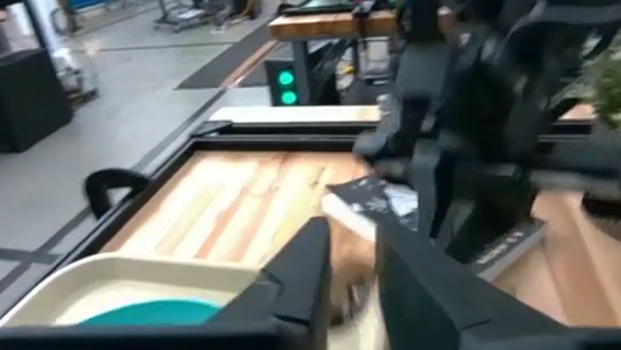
What is the depth value of the point at 251,59? (in inches) No need to be exact. Don't use digits.
one hundred sixty-two inches
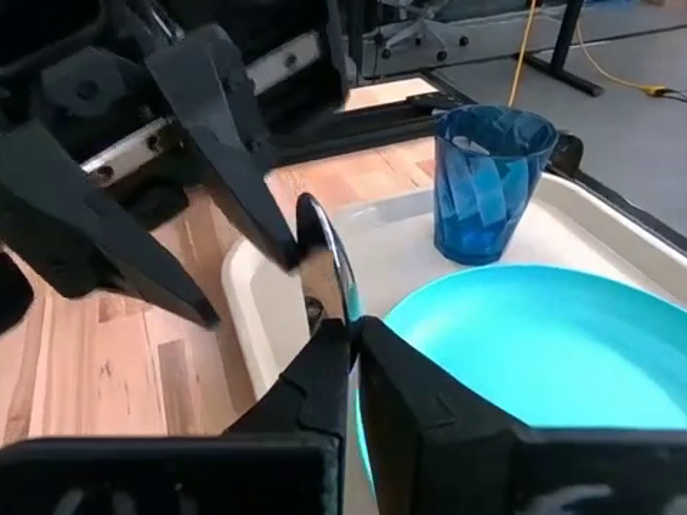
What is the depth value of the point at 604,302? (in inches) No need to be exact. Don't use digits.
fourteen inches
